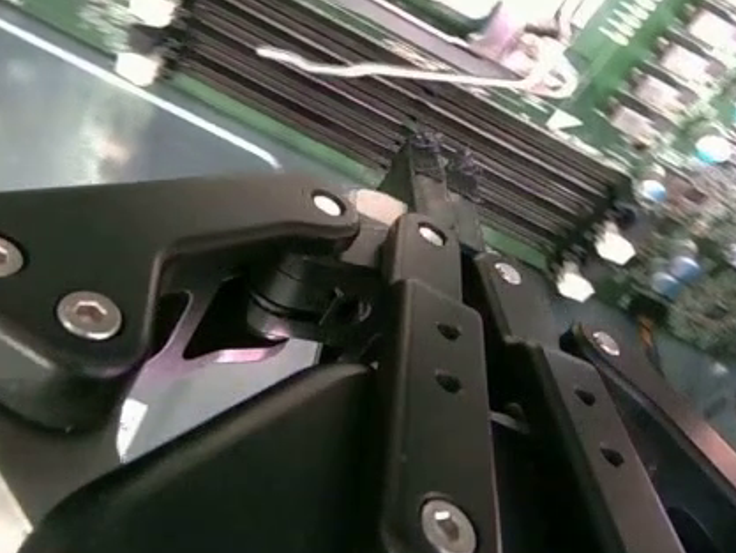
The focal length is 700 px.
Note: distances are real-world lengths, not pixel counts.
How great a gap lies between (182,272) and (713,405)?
18.2 centimetres

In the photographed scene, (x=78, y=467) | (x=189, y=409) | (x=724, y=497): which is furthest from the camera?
(x=189, y=409)

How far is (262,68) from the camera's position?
204 mm

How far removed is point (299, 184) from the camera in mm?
113

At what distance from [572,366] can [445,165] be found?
2.65 inches

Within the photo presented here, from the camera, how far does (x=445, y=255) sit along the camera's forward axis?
11.5 cm

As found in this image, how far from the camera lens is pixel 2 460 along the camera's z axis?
66mm

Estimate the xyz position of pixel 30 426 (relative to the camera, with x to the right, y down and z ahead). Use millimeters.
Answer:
(-33, 15, 70)

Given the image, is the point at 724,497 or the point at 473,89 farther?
the point at 473,89

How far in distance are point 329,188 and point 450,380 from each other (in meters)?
0.045

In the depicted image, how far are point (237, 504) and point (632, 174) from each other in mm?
175

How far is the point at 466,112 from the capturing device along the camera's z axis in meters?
0.201

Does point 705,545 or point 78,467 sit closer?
point 78,467

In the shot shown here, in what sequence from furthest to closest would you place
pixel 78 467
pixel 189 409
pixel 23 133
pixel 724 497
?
pixel 23 133 > pixel 189 409 > pixel 724 497 > pixel 78 467

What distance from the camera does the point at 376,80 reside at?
0.655ft

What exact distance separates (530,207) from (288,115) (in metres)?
0.081

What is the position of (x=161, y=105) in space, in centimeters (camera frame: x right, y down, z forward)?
(-6.4, -5.3, 21.4)

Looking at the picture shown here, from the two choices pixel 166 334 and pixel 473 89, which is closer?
pixel 166 334

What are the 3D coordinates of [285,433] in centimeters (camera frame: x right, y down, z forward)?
(-0.9, 1.6, 7.5)

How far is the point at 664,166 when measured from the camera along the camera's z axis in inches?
7.96

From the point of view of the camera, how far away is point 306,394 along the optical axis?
81mm

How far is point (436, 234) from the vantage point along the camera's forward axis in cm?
12.1

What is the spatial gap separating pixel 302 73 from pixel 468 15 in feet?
0.174
